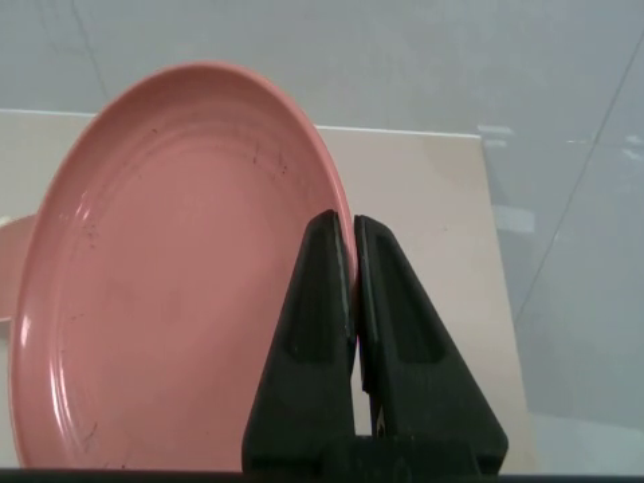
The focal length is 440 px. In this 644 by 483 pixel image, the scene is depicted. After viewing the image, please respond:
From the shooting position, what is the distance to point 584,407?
107.9 centimetres

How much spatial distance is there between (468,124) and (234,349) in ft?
1.963

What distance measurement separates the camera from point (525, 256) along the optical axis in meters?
0.792

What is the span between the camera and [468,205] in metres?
0.584

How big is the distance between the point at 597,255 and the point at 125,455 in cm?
82.2

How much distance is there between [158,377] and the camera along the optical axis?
16.1cm

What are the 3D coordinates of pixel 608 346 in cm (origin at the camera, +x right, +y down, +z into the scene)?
(59.7, 22.0, 91.7)

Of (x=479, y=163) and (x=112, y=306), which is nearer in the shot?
(x=112, y=306)

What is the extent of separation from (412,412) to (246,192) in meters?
0.104

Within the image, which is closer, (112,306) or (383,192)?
(112,306)

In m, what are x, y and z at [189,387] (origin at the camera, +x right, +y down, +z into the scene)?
(-0.046, 0.051, 0.153)

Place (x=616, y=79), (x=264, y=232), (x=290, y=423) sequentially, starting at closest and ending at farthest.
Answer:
(x=290, y=423) < (x=264, y=232) < (x=616, y=79)

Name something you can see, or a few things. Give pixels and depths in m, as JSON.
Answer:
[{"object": "plate", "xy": [156, 295], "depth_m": 0.169}]

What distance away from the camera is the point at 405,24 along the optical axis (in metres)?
0.573

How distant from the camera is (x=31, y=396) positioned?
174mm

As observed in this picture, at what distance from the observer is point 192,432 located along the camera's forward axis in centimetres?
14.6

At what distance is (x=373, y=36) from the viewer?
59.0 centimetres

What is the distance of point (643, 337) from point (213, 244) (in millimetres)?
1013
